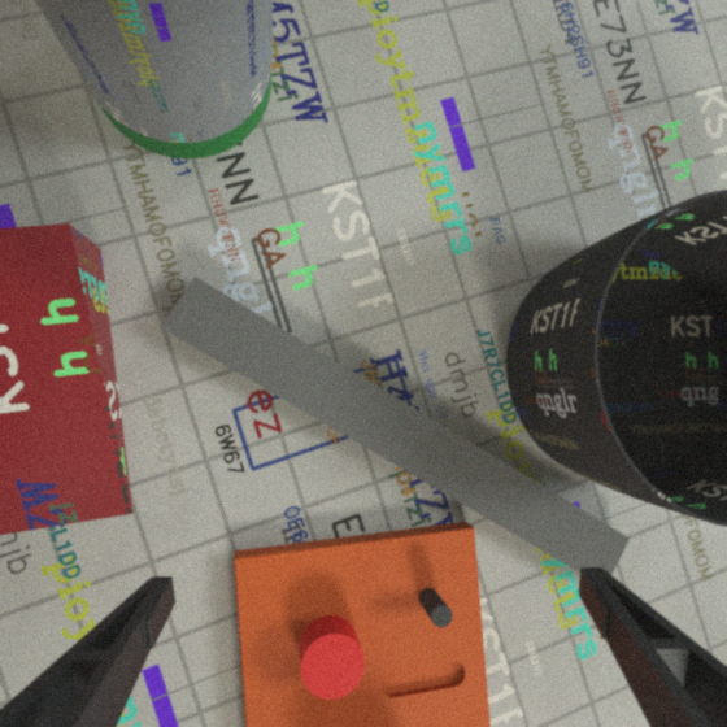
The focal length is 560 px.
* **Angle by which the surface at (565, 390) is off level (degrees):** 89 degrees
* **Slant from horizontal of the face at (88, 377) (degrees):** 19 degrees
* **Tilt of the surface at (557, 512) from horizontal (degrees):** 0 degrees
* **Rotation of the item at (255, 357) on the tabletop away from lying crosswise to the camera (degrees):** 31 degrees
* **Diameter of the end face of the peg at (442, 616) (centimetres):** 0.8 cm
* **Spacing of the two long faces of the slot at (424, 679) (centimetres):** 1.0 cm
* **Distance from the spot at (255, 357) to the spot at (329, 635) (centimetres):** 10.1 cm
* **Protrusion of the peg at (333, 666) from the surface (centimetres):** 1.6 cm
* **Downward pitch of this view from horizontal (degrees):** 80 degrees
